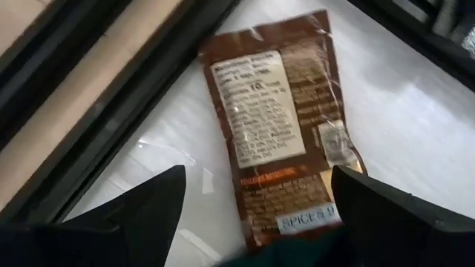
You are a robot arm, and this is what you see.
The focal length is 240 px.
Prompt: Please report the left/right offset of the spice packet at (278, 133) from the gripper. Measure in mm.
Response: 12 mm to the right

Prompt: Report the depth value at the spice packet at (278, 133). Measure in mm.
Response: 136 mm

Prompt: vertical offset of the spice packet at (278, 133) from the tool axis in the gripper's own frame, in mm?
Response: 10 mm up

